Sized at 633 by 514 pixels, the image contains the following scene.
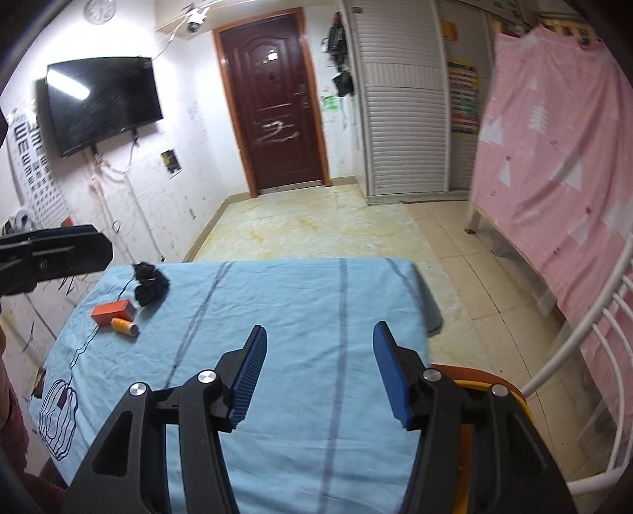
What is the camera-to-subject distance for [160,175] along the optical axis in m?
1.38

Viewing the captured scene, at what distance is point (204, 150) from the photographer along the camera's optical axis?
2.04m

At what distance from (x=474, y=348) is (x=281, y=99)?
2557 millimetres

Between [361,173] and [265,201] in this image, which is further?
[265,201]

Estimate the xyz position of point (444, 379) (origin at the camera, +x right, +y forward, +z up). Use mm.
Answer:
(45, 71, -39)

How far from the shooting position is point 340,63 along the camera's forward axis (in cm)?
139.2

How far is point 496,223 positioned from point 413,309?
1.42m

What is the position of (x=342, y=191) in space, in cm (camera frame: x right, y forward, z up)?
(24.8, 238.8, 80.4)

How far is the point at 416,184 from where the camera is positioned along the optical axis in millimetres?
1930

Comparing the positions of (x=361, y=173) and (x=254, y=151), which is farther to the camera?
(x=254, y=151)

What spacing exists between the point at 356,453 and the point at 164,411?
0.13 metres

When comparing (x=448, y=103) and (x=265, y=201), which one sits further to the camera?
(x=265, y=201)

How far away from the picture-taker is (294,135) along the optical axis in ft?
7.30

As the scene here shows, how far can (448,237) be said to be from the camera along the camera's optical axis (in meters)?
1.56

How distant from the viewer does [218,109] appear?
1.94 meters

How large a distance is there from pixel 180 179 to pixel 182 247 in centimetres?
56.7

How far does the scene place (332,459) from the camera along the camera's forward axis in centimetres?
13.1

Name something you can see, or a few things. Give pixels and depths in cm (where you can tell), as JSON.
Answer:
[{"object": "small orange bottle", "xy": [124, 327], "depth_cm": 23.5}, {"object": "crumpled black wad", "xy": [149, 284], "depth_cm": 27.3}, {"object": "orange box", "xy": [113, 311], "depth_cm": 24.8}, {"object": "orange bin", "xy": [485, 376]}, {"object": "blue tablecloth", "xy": [301, 308], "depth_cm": 24.9}]
